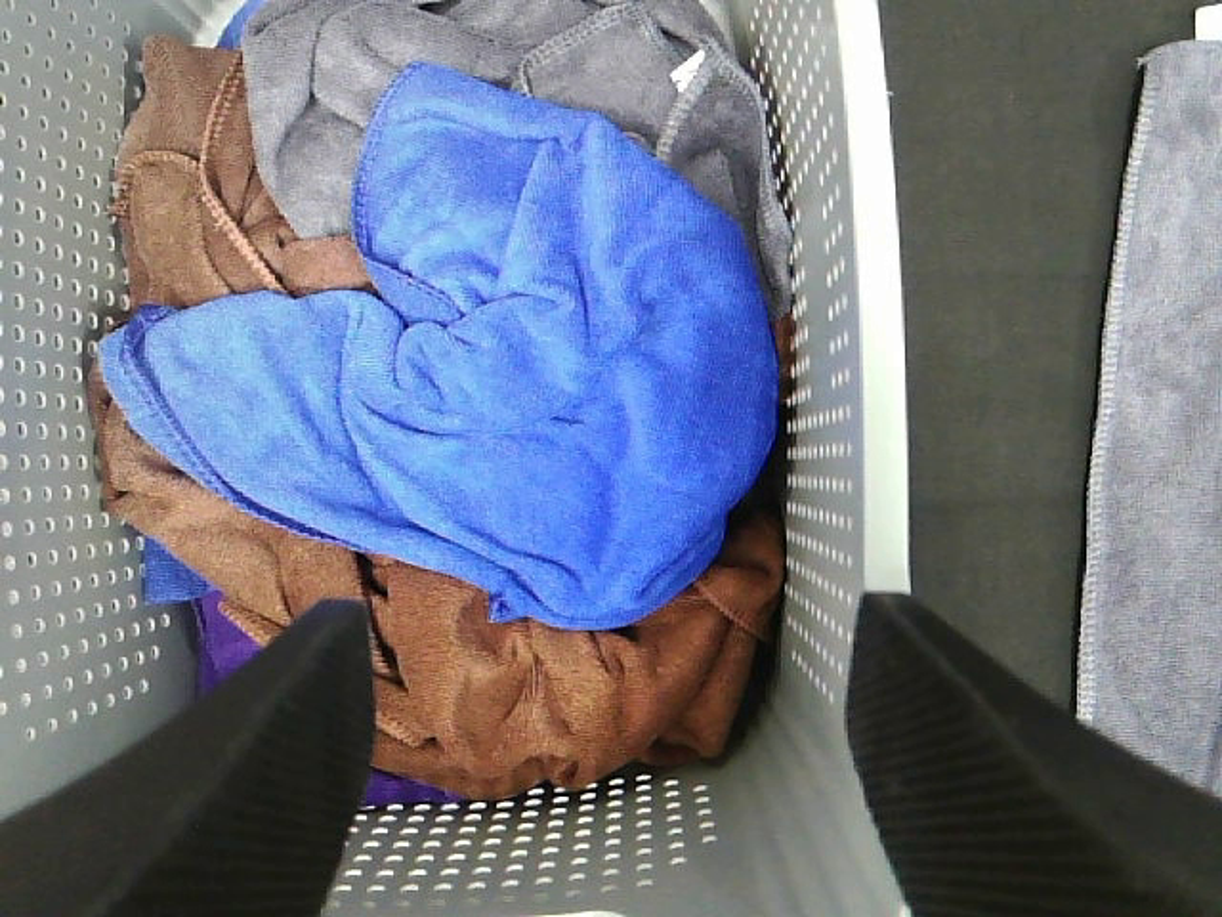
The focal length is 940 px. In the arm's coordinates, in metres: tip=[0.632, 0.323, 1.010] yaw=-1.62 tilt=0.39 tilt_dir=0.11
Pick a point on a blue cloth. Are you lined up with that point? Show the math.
Blue cloth: pixel (541, 425)
Spot straight below the gripper: (632, 517)
Gap right in the image ~ -0.033 m
Gap up in the image ~ 0.032 m
Image right, in the arm's axes = (cos(yaw), sin(yaw)) = (cos(-1.62), sin(-1.62)) = (-0.049, -0.999)
Image up, in the arm's axes = (-sin(yaw), cos(yaw)) = (0.999, -0.049)
Move = gap right * image right + gap up * image up = -0.033 * (-0.049, -0.999) + 0.032 * (0.999, -0.049) = (0.034, 0.031) m
New position = tip + move = (0.632, 0.323) + (0.034, 0.031) = (0.666, 0.354) m
Length of the move = sqrt(0.034**2 + 0.031**2) = 0.046 m
Lined up (within 0.02 m)? 0.046 >= 0.02, so no
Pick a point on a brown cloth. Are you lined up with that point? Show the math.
Brown cloth: pixel (493, 711)
Spot straight below the gripper: (632, 517)
Gap right in the image ~ -0.047 m
Gap up in the image ~ -0.066 m
Image right, in the arm's axes = (cos(yaw), sin(yaw)) = (cos(-1.62), sin(-1.62)) = (-0.049, -0.999)
Image up, in the arm's axes = (-sin(yaw), cos(yaw)) = (0.999, -0.049)
Move = gap right * image right + gap up * image up = -0.047 * (-0.049, -0.999) + (-0.066) * (0.999, -0.049) = (-0.064, 0.050) m
New position = tip + move = (0.632, 0.323) + (-0.064, 0.050) = (0.568, 0.373) m
Length of the move = sqrt((-0.064)**2 + 0.050**2) = 0.081 m
Lined up (within 0.02 m)? 0.081 >= 0.02, so no
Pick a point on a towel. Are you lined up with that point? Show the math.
Towel: pixel (325, 58)
Spot straight below the gripper: (632, 517)
Gap right in the image ~ -0.109 m
Gap up in the image ~ 0.159 m
Image right, in the arm's axes = (cos(yaw), sin(yaw)) = (cos(-1.62), sin(-1.62)) = (-0.049, -0.999)
Image up, in the arm's axes = (-sin(yaw), cos(yaw)) = (0.999, -0.049)
Move = gap right * image right + gap up * image up = -0.109 * (-0.049, -0.999) + 0.159 * (0.999, -0.049) = (0.164, 0.101) m
New position = tip + move = (0.632, 0.323) + (0.164, 0.101) = (0.796, 0.424) m
Length of the move = sqrt(0.164**2 + 0.101**2) = 0.193 m
Lined up (within 0.02 m)? 0.193 >= 0.02, so no
